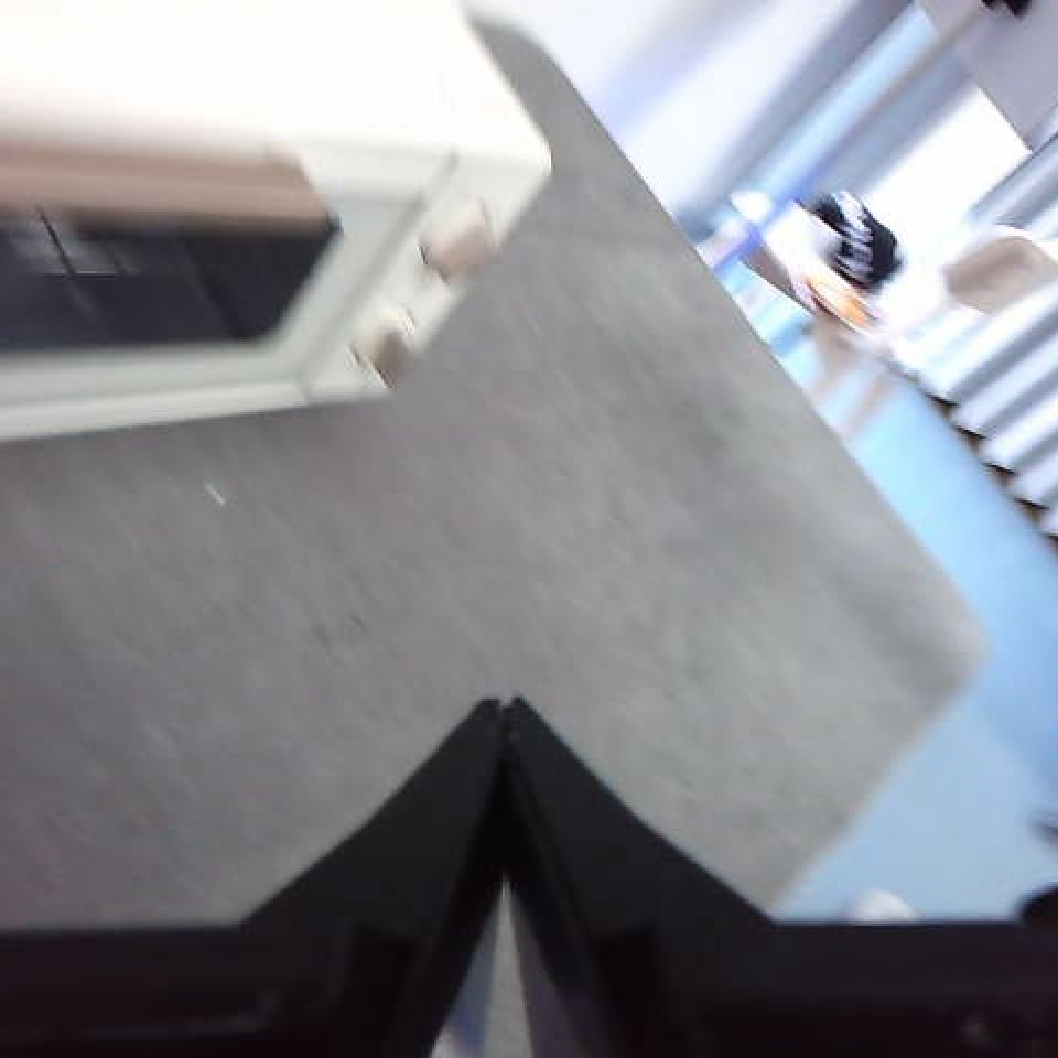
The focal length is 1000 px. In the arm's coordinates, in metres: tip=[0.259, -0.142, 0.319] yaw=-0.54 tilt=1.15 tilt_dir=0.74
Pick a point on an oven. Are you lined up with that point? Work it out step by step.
Oven: at (113, 199)
Spot straight below the gripper: below the image
Offset right in the image ≈ -0.071 m
Offset up in the image ≈ 0.230 m
Image right, in the arm's axes = (cos(yaw), sin(yaw)) = (cos(-0.54), sin(-0.54)) = (0.858, -0.514)
Image up, in the arm's axes = (-sin(yaw), cos(yaw)) = (0.514, 0.858)
Move = offset right × image right + offset up × image up = -0.071 × (0.858, -0.514) + 0.230 × (0.514, 0.858) = (0.057, 0.234) m
New position = tip + move = (0.259, -0.142) + (0.057, 0.234) = (0.316, 0.092) m
Length of the move = √(0.057² + 0.234²) = 0.241 m
Lined up (within 0.02 m)? 0.241 ≥ 0.02, so no
